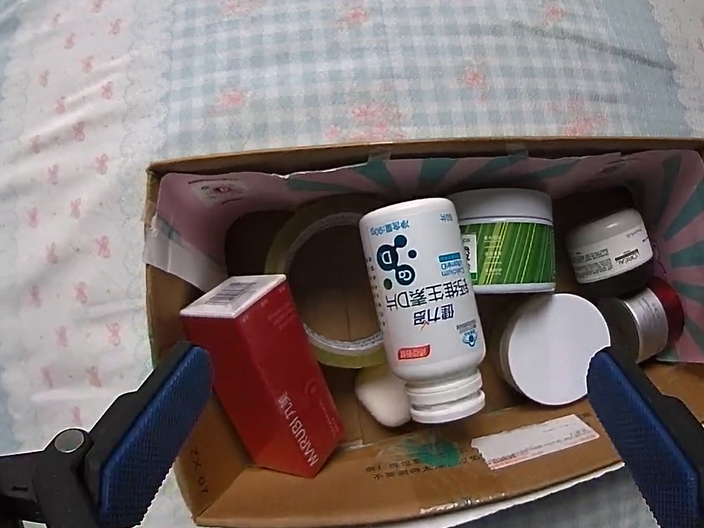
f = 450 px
> Pushing the green-labelled jar located at (507, 241) from its right side in the image, would it travel toward the edge or the middle of the photo?
the middle
> If the photo were mistakenly rotated 180 degrees and then flipped top-to-bottom, which side of centre would the red lid be on, right or left?
left
> Which side edge of the frame is the cardboard box located at (460, 492) closest to: left or right?
right
> If a crop box centered on the red lid were slid until it was centered on the tape roll, would it slide right or left?
left
> Turned a quarter turn clockwise, would the tape roll sit above the green-labelled jar located at (507, 241) in the picture?
yes
> If paint floods the photo upward from the bottom, does the white-lidded jar located at (558, 347) stay clear of it longer than the green-labelled jar located at (507, 241)?
no
